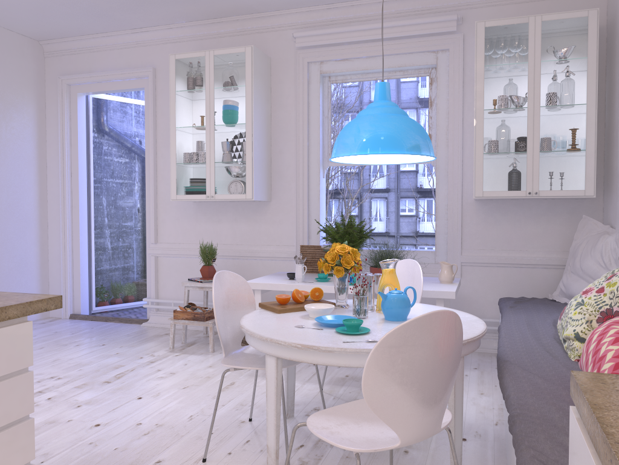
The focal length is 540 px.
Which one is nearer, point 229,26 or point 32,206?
point 229,26

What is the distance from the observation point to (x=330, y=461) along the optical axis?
244cm

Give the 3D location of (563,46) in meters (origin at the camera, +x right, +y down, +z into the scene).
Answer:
(1.79, -1.31, 3.79)

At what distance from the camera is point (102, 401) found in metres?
3.21

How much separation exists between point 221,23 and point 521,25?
8.71 feet

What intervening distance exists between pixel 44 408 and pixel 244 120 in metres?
2.65

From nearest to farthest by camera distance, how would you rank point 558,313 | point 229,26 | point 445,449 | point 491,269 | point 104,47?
point 445,449, point 558,313, point 491,269, point 229,26, point 104,47

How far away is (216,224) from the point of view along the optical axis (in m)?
5.14

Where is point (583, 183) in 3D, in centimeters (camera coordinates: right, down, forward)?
(193, -35, 378)

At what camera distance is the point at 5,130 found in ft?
17.3

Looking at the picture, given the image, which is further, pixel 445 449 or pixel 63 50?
pixel 63 50

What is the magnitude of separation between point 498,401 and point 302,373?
1.30 meters

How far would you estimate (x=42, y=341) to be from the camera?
473 centimetres

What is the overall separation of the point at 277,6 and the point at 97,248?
10.7 feet

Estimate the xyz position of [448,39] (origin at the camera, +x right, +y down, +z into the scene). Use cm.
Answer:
(114, -158, 440)

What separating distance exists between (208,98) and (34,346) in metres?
2.58

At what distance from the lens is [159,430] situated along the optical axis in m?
2.79

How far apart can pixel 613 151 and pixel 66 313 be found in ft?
17.5

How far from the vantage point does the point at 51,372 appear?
381 centimetres

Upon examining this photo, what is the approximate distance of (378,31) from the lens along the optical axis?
451 centimetres

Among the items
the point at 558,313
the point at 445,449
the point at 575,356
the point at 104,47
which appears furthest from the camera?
the point at 104,47

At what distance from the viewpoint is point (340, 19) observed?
4672 mm
